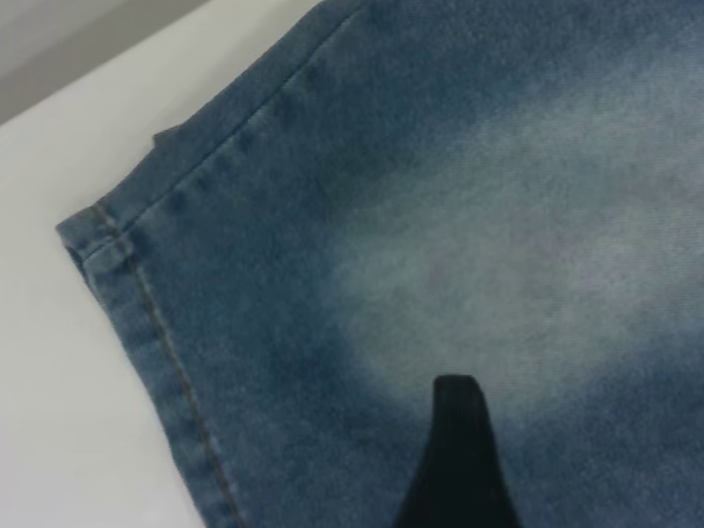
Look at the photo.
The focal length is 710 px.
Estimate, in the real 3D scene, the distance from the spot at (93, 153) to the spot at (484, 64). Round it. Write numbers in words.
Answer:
six inches
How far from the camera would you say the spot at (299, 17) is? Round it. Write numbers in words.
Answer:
eleven inches
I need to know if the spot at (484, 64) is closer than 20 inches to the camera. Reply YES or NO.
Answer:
YES
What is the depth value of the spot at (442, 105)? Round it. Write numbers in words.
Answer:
ten inches
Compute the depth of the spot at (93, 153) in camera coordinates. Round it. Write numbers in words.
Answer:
eleven inches
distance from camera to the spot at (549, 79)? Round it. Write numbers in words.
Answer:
ten inches
